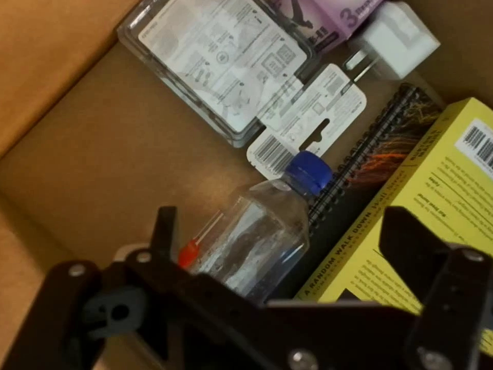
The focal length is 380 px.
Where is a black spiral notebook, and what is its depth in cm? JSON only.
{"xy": [411, 112], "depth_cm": 31.0}
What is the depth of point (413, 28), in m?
0.26
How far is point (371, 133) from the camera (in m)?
0.31
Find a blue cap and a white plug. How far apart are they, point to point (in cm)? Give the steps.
Blue cap: at (308, 170), depth: about 26.0 cm
White plug: at (397, 41), depth: about 25.9 cm
Difference in the image plane: about 10.7 cm
Depth difference = 26.0 - 25.9 = 0.1 cm
Total distance = sqrt(difference in the image plane^2 + depth difference^2) = sqrt(10.7^2 + 0.1^2) = 10.7 cm
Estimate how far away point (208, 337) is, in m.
0.08
